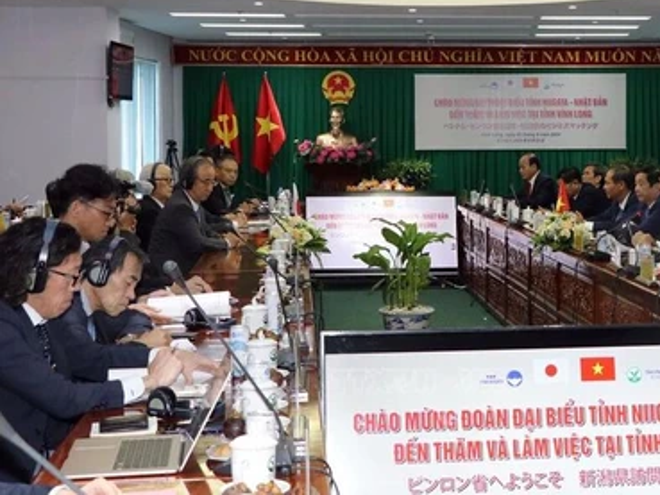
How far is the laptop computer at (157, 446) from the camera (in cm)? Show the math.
Opposite edges: (61, 466), (220, 397)
Physical span ≈ 31.8 cm
Span in the image = √((220 − 61)² + (466 − 397)²) = 173 px
Focal length ≈ 1000 px
Distance = focal length × physical span ÷ span in the image = 1000 × 31.8 ÷ 173 = 183.8 cm
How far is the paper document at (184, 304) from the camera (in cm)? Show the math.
Opposite edges: (148, 306), (230, 303)
Physical span ≈ 28.4 cm
Span in the image = √((230 − 148)² + (306 − 303)²) = 82 px
Distance = focal length × physical span ÷ span in the image = 1000 × 28.4 ÷ 82 = 346.3 cm
